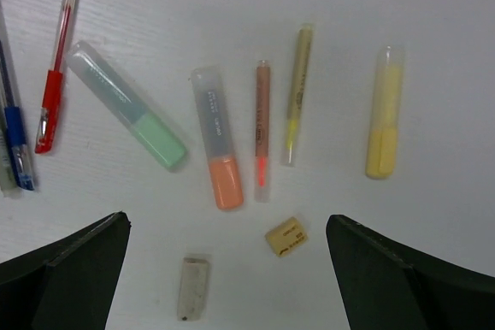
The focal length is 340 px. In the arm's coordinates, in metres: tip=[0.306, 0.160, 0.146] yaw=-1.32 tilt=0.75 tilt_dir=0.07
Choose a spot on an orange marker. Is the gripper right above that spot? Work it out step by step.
Orange marker: at (263, 70)
Going straight down, the gripper lands at: (199, 178)
Offset right in the image ≈ 0.055 m
Offset up in the image ≈ 0.090 m
Image right, in the arm's axes = (cos(yaw), sin(yaw)) = (cos(-1.32), sin(-1.32)) = (0.248, -0.969)
Image up, in the arm's axes = (-sin(yaw), cos(yaw)) = (0.969, 0.248)
Move = offset right × image right + offset up × image up = 0.055 × (0.248, -0.969) + 0.090 × (0.969, 0.248) = (0.101, -0.031) m
Goal = tip + move = (0.306, 0.160) + (0.101, -0.031) = (0.407, 0.129) m
Distance to move = √(0.101² + (-0.031)²) = 0.106 m
Lined up (within 0.02 m)? 0.106 ≥ 0.02, so no
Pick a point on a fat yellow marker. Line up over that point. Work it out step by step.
Fat yellow marker: at (388, 81)
Going straight down, the gripper lands at: (199, 178)
Offset right in the image ≈ 0.169 m
Offset up in the image ≈ 0.084 m
Image right, in the arm's axes = (cos(yaw), sin(yaw)) = (cos(-1.32), sin(-1.32)) = (0.248, -0.969)
Image up, in the arm's axes = (-sin(yaw), cos(yaw)) = (0.969, 0.248)
Move = offset right × image right + offset up × image up = 0.169 × (0.248, -0.969) + 0.084 × (0.969, 0.248) = (0.123, -0.143) m
Goal = tip + move = (0.306, 0.160) + (0.123, -0.143) = (0.429, 0.017) m
Distance to move = √(0.123² + (-0.143)²) = 0.189 m
Already lined up (within 0.02 m)? 0.189 ≥ 0.02, so no
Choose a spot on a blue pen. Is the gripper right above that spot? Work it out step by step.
Blue pen: at (8, 94)
Going straight down, the gripper lands at: (199, 178)
Offset right in the image ≈ -0.144 m
Offset up in the image ≈ 0.069 m
Image right, in the arm's axes = (cos(yaw), sin(yaw)) = (cos(-1.32), sin(-1.32)) = (0.248, -0.969)
Image up, in the arm's axes = (-sin(yaw), cos(yaw)) = (0.969, 0.248)
Move = offset right × image right + offset up × image up = -0.144 × (0.248, -0.969) + 0.069 × (0.969, 0.248) = (0.031, 0.157) m
Goal = tip + move = (0.306, 0.160) + (0.031, 0.157) = (0.337, 0.317) m
Distance to move = √(0.031² + 0.157²) = 0.160 m
Lined up (within 0.02 m)? 0.160 ≥ 0.02, so no
